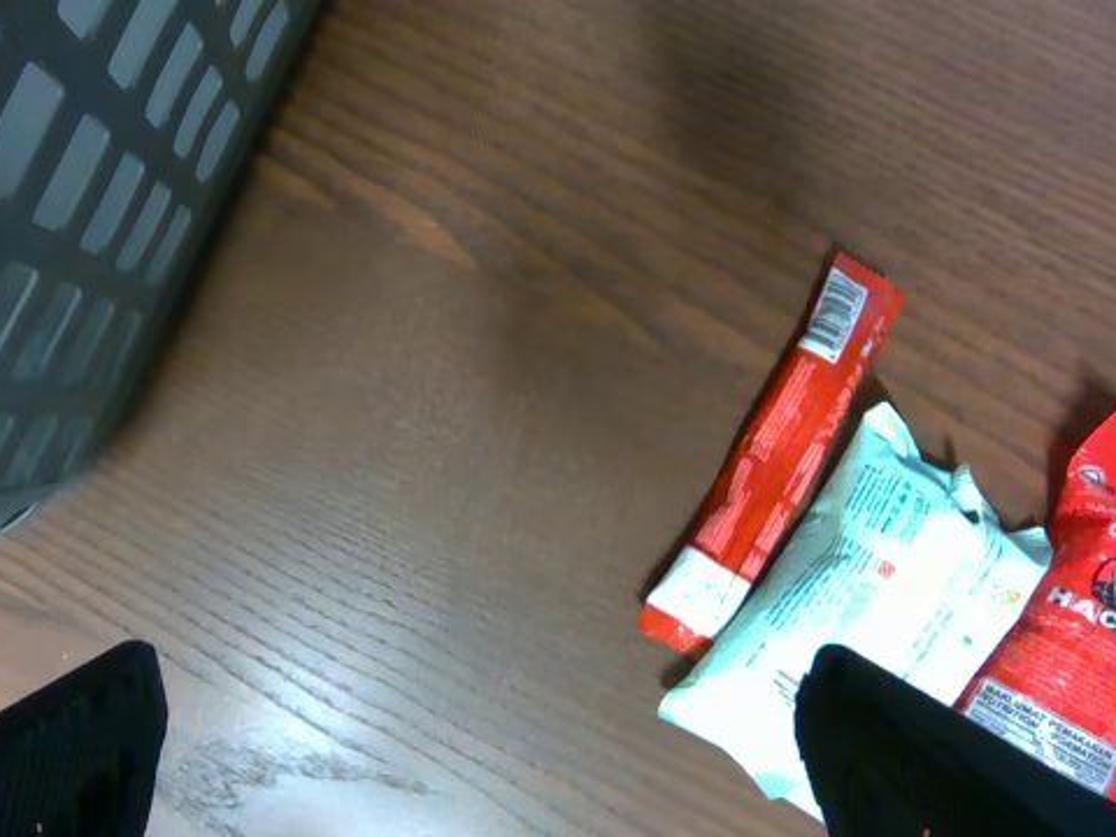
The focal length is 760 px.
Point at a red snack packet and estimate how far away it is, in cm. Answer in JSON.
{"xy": [766, 477], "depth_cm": 26.8}
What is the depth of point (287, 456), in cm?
28.2
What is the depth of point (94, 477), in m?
0.28
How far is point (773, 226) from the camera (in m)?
0.28
